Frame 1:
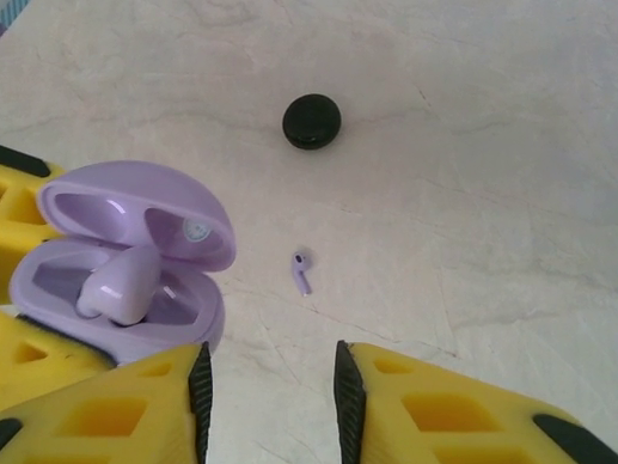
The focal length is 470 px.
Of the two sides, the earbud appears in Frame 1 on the left.
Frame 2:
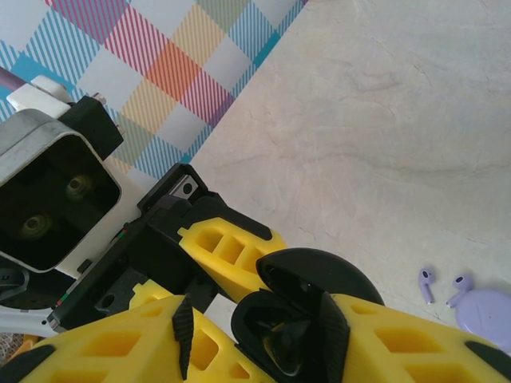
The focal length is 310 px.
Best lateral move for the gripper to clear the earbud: left.
